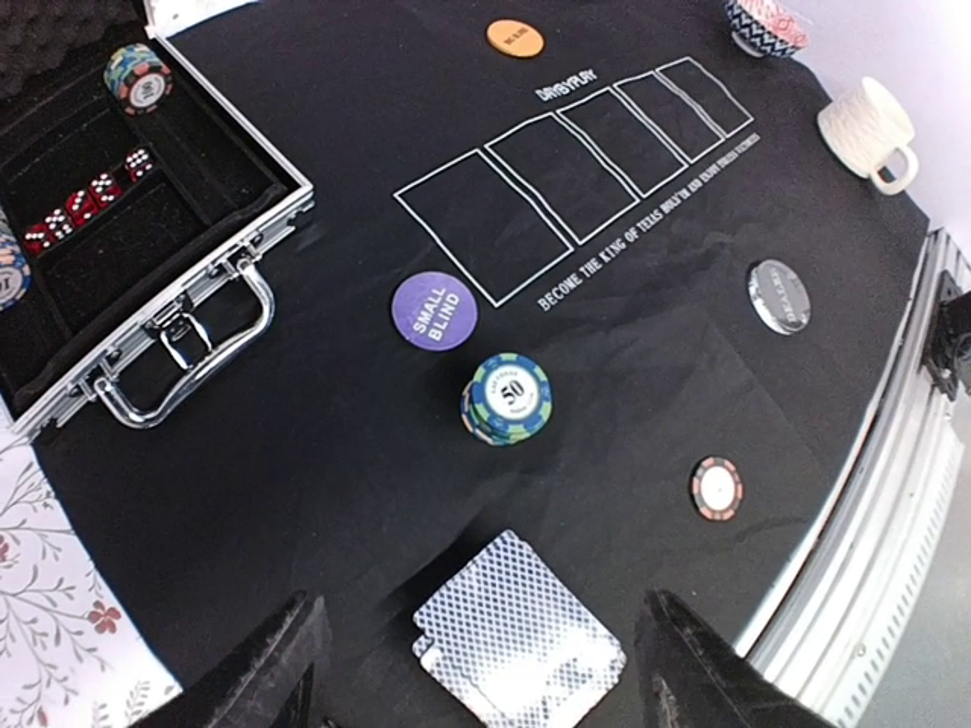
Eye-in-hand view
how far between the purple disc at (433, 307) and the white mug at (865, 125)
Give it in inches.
That's roughly 20.8 inches.

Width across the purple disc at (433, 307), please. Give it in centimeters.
Looks like 4.7 centimeters.

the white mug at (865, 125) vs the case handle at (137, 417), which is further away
The white mug.

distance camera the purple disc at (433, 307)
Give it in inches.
Maybe 11.1 inches.

